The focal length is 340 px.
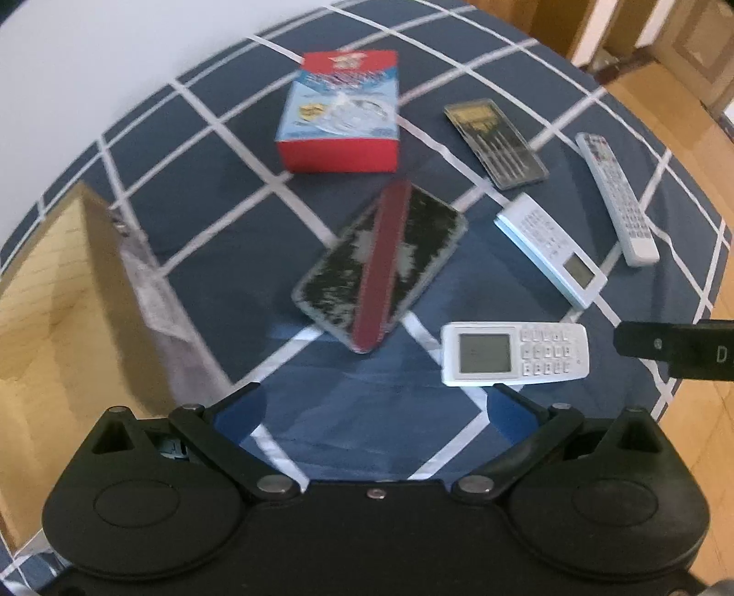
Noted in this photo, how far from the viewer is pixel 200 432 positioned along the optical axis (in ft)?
0.249

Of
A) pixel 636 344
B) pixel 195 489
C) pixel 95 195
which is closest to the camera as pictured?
pixel 195 489

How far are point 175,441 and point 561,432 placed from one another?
0.106 m

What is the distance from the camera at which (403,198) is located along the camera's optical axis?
0.284m

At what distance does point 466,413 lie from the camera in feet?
0.820

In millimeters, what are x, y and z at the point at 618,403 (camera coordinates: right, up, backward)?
(223, -93, -243)

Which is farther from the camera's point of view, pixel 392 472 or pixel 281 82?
pixel 281 82

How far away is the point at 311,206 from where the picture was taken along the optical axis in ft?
1.007

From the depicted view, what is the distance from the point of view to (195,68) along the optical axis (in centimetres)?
39.9

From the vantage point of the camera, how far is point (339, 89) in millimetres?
290

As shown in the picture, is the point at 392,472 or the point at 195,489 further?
the point at 392,472

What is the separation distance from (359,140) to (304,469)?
0.278 m

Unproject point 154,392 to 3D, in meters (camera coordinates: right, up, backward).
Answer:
(-0.134, -0.054, -0.168)

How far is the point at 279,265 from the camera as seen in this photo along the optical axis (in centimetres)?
29.0

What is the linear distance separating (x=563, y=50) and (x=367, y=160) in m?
1.460

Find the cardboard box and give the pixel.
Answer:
(55,293)

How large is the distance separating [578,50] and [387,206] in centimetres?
162.2

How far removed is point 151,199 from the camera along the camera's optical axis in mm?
319
